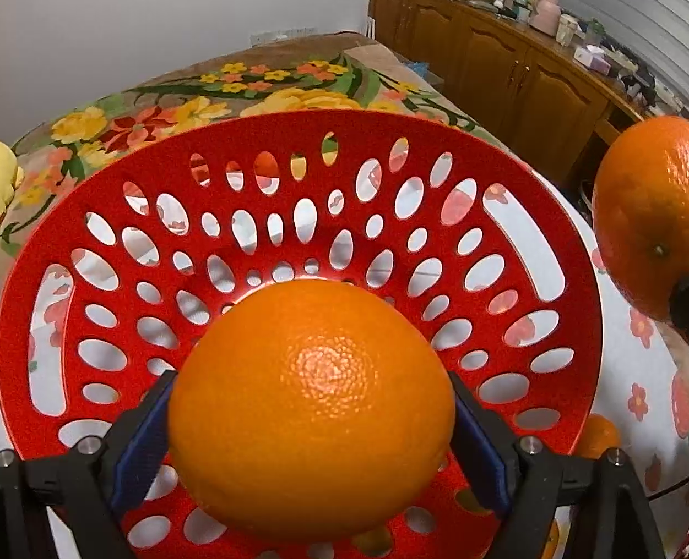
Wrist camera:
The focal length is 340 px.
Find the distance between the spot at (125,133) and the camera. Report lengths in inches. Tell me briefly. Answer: Along the camera's viewing axis, the spot at (125,133) is 28.8 inches out.
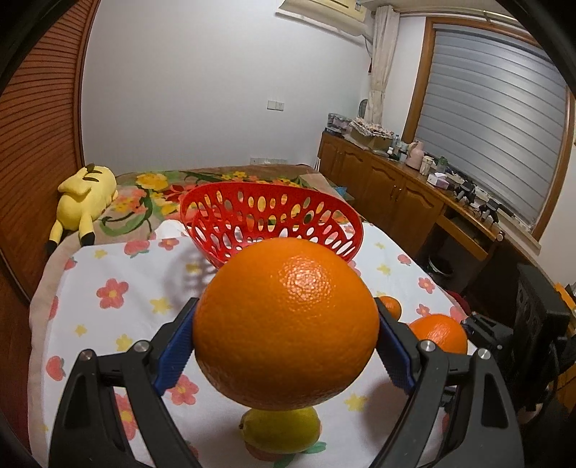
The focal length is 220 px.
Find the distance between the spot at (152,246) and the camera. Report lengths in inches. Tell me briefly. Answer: Along the camera's viewing axis, the spot at (152,246) is 13.0 inches out.
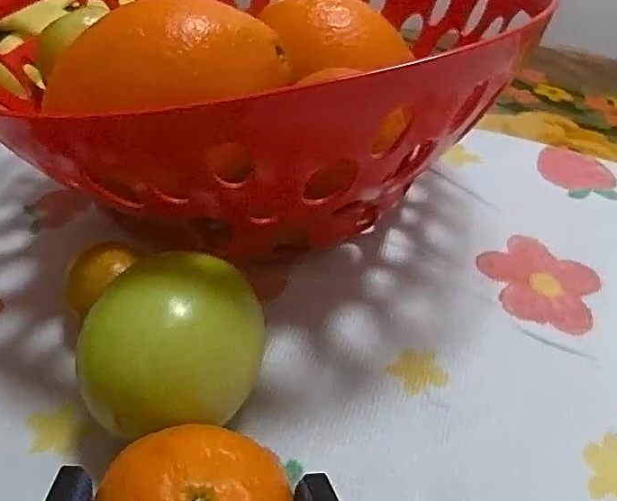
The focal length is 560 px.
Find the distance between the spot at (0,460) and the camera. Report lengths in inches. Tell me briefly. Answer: Along the camera's viewing axis, the spot at (0,460) is 5.6 inches out.
